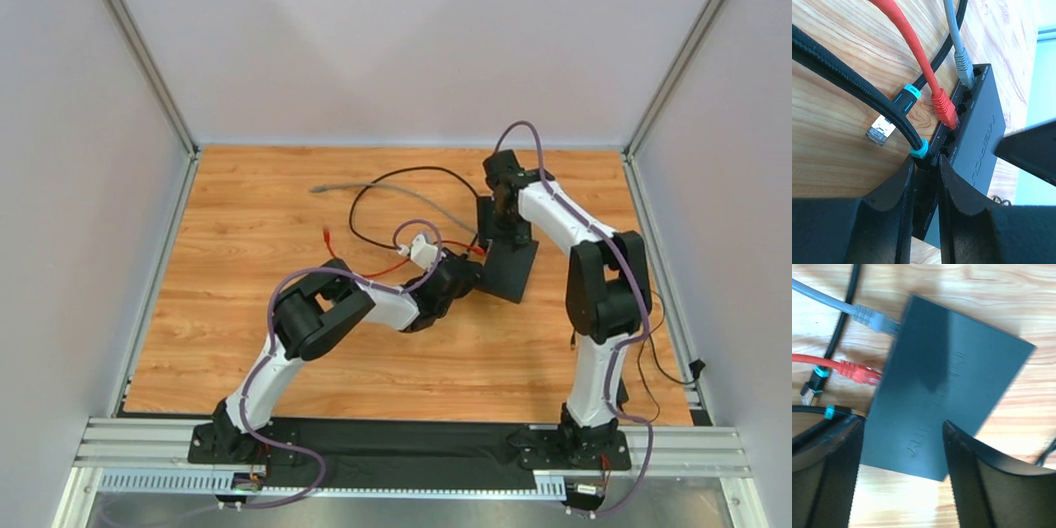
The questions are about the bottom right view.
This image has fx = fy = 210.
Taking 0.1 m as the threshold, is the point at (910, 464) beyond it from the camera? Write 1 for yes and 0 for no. 1
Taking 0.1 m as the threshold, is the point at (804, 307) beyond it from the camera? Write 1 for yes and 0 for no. 1
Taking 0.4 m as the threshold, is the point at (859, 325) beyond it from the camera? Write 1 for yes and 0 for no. 0
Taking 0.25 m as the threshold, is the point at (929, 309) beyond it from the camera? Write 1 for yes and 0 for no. 0
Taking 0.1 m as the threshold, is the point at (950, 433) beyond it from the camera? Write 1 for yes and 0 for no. 1
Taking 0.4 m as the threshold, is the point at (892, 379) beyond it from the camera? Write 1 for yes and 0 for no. 0
